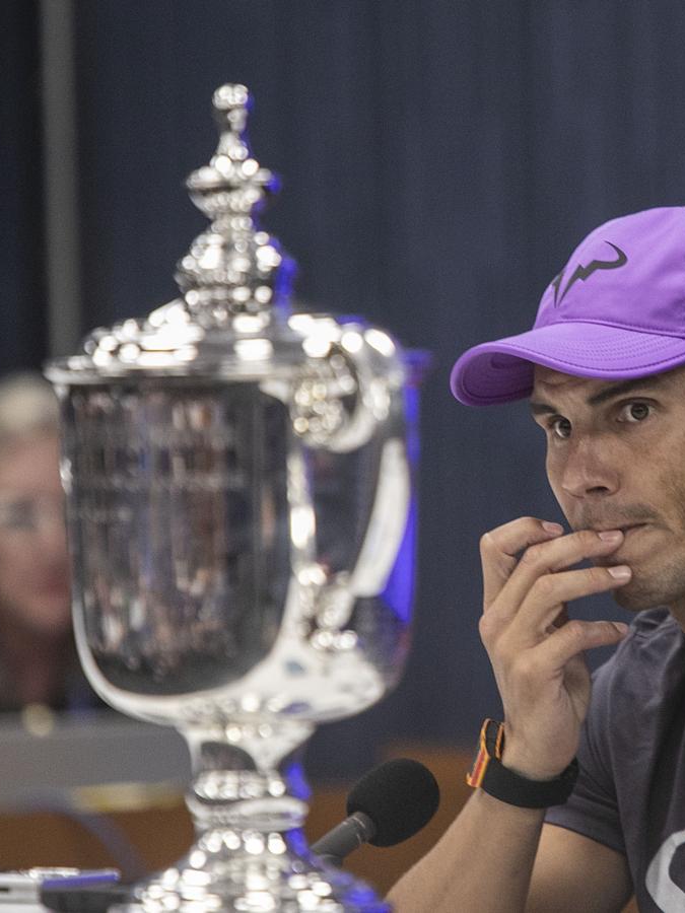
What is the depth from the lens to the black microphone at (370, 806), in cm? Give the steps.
Edge pixels: (330, 865), (427, 768)
Actual size parallel to the image plane ≈ 8.8 cm
Apparent size = √((427 − 330)² + (865 − 768)²) = 137 px
Focal length ≈ 14670 px
Depth = focal length × actual size / apparent size = 14670 × 8.8 / 137 = 942.3 cm
